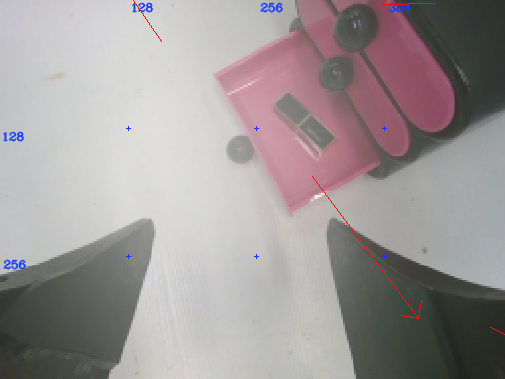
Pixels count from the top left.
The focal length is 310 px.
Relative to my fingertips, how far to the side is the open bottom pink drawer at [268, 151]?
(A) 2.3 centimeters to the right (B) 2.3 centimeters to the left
A
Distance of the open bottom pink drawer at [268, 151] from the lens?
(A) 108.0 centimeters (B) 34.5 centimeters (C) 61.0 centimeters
B
